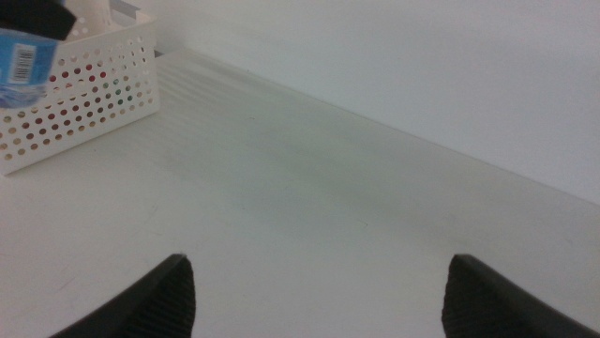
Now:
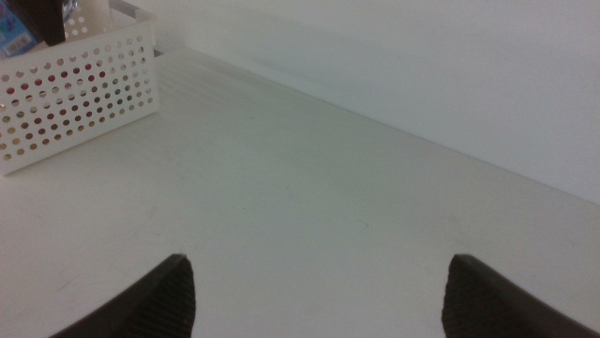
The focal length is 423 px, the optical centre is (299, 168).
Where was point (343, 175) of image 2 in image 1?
[343, 175]
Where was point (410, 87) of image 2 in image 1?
[409, 88]
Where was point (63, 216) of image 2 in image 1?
[63, 216]
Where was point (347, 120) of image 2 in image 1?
[347, 121]
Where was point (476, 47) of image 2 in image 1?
[476, 48]
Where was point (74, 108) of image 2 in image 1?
[75, 108]
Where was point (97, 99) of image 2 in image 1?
[97, 100]
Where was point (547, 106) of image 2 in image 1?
[546, 107]
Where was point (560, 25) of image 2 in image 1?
[559, 26]
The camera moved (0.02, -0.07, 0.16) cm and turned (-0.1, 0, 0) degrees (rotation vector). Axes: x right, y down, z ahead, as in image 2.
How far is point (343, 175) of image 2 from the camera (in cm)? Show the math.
In image 1: (343, 175)
Lens distortion: small
With the camera's turn undone = (343, 175) rotated by (0.1, 0, 0) degrees = (343, 174)
Disparity in y = 174 − 175 = -1 px, too small to triangulate
Depth ≈ 57.1 cm
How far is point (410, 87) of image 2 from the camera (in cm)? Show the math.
In image 1: (409, 88)
Lens distortion: small
With the camera's turn undone = (409, 88) rotated by (0.1, 0, 0) degrees = (409, 87)
Disparity in x = 409 − 410 = -1 px, too small to triangulate
Depth ≈ 61.8 cm
